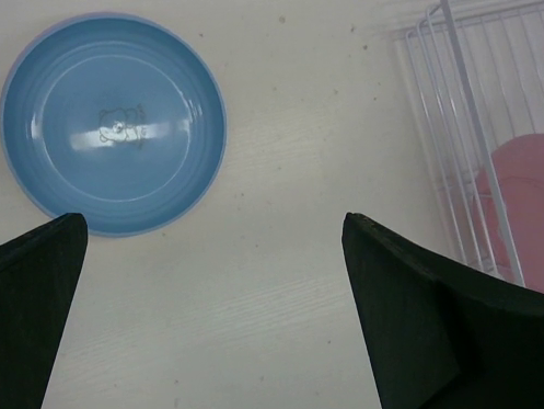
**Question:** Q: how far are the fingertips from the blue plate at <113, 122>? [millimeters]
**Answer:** Distance is 300 millimeters.

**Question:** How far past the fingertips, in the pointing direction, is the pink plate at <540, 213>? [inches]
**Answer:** About 5.6 inches.

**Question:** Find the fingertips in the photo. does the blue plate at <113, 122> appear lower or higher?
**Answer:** In the photo, the blue plate at <113, 122> appears higher than the fingertips.

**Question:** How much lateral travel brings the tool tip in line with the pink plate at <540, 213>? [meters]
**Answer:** From here, 0.300 meters right.

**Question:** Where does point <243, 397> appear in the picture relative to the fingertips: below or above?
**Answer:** In the picture, point <243, 397> is below the fingertips.

